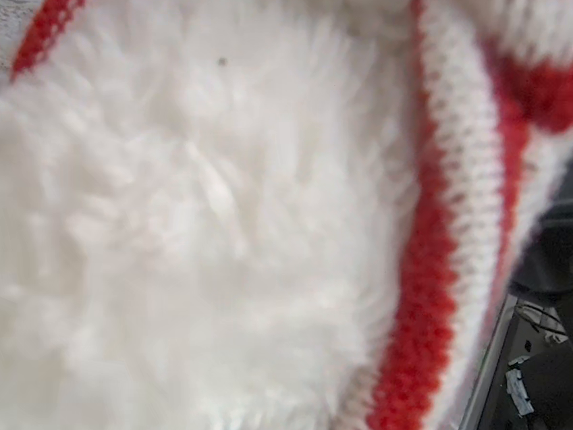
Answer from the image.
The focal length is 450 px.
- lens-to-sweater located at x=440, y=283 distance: 6.1 cm
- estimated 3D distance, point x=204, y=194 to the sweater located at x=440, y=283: 3.2 cm
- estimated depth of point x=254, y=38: 6.6 cm
